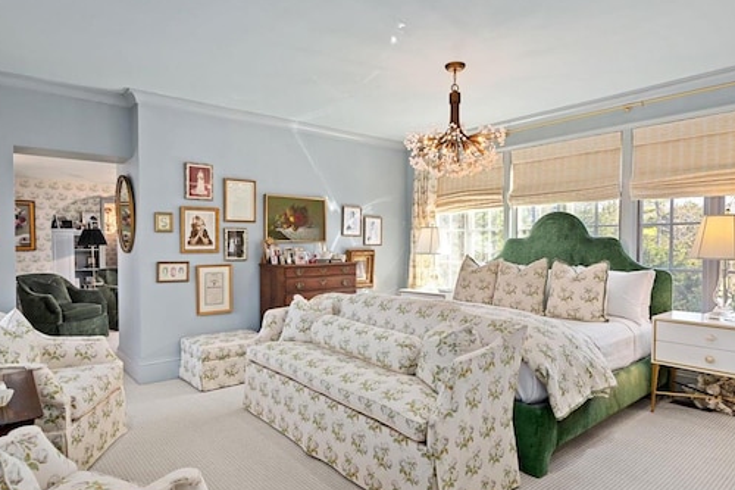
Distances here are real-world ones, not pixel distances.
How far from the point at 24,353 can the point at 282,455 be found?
5.89 feet

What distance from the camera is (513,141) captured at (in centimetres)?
534

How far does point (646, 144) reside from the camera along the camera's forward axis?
4.31m

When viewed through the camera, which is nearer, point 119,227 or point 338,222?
point 119,227

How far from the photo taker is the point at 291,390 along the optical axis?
308cm

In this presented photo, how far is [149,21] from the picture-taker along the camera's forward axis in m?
2.75

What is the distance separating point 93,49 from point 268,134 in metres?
2.08

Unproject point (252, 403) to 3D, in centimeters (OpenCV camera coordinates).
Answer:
(-91, 124, 358)

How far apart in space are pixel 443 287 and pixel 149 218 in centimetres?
378

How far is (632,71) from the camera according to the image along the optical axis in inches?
144

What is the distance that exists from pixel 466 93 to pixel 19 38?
347 cm

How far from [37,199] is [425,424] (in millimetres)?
8346

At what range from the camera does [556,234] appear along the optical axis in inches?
186

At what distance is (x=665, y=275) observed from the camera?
4.12 m

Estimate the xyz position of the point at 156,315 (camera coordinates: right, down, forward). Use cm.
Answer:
(-203, 67, 433)

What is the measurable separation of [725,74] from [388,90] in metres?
2.75

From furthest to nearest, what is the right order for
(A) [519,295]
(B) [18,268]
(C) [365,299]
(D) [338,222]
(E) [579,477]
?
(B) [18,268], (D) [338,222], (A) [519,295], (C) [365,299], (E) [579,477]

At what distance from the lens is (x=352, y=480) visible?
2.59 m

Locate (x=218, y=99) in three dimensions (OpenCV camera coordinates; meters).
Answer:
(-1.45, -1.41, 4.33)

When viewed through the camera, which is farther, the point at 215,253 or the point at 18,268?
the point at 18,268

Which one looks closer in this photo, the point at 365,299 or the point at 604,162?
the point at 365,299

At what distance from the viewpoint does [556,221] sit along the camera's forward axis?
4.78 m

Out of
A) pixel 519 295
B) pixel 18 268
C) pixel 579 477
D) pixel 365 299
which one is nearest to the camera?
pixel 579 477
